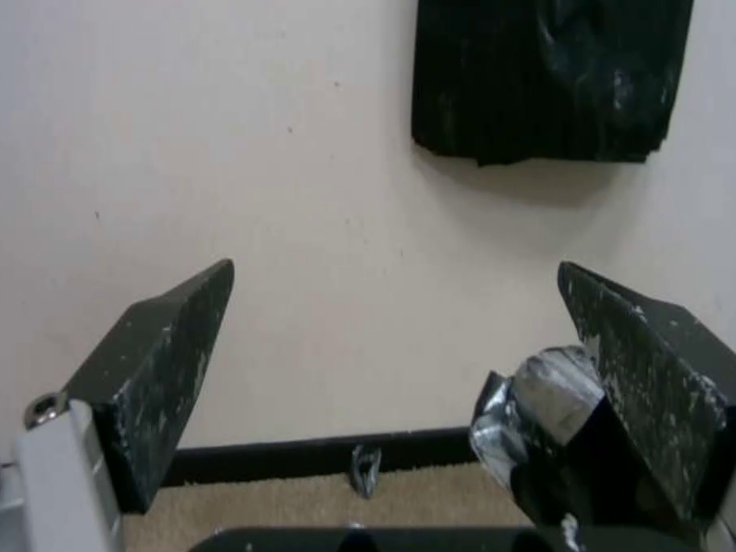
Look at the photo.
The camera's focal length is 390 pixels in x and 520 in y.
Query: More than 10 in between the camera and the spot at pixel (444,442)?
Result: Yep
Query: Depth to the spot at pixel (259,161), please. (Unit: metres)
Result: 0.506 m
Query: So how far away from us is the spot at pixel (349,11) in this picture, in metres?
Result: 0.460 m
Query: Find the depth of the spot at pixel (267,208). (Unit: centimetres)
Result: 52.7 cm
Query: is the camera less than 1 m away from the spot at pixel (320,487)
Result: Yep
